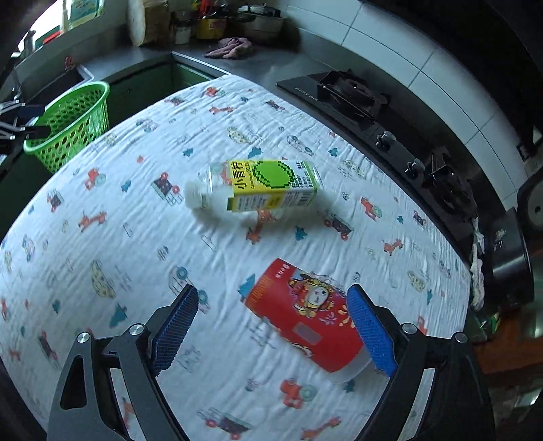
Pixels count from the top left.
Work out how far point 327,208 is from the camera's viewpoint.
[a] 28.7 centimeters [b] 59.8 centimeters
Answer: a
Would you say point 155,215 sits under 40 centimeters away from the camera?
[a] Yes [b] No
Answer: a
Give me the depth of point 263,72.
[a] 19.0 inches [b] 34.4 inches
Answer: a
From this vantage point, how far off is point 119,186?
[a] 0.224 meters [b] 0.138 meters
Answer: a
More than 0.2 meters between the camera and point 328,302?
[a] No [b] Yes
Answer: a
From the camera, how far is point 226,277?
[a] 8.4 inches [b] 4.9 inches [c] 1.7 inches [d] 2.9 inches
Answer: a
